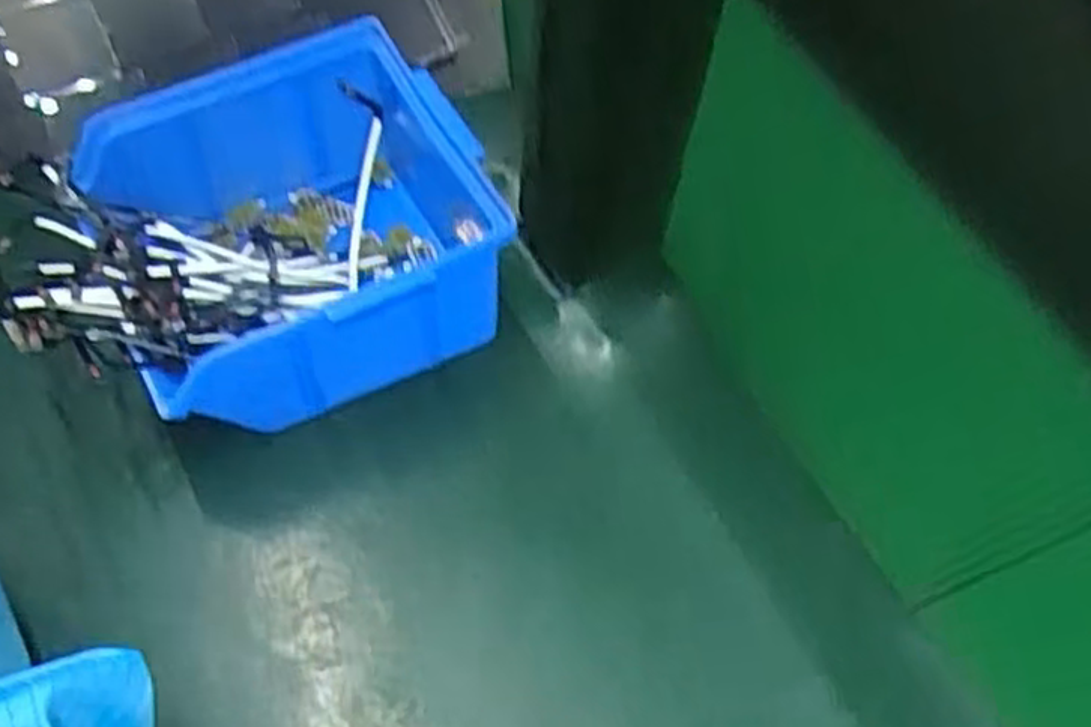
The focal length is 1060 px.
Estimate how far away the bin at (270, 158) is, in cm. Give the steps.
Opposite edges: (141, 370), (514, 235)
Actual span: about 15.4 cm
Span in the image = sqrt((514 - 141)^2 + (370 - 235)^2) = 397 px
Depth = focal length * actual span / span in the image = 1060 * 15.4 / 397 = 41.1 cm
